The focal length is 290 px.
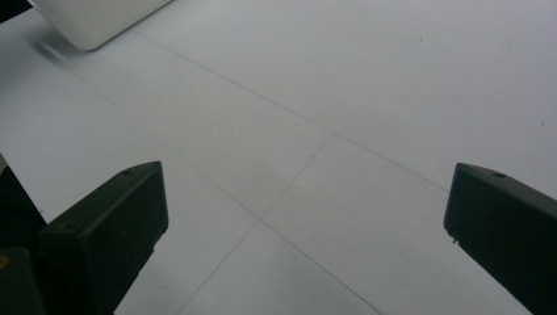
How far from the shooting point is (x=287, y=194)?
8.31 inches

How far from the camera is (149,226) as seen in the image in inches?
3.12

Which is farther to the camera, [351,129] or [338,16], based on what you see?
[338,16]

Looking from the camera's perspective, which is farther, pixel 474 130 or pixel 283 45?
pixel 283 45

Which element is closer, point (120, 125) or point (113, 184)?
point (113, 184)

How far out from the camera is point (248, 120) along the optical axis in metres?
0.258

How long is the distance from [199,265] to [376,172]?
0.462 ft

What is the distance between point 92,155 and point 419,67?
1.028ft

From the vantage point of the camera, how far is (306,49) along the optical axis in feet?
0.986

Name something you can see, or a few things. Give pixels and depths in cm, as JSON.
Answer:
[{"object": "bin", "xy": [92, 20], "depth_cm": 34.0}]

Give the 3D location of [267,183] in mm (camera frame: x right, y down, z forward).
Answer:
(-8, 20, 219)

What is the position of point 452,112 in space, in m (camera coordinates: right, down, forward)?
(0.140, -0.036, 0.227)

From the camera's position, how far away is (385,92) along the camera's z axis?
25.0cm

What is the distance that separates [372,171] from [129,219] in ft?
0.576

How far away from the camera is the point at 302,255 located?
18.5 centimetres

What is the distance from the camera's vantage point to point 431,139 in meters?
0.216

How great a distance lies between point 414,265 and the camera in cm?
17.1

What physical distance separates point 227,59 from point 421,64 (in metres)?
0.194
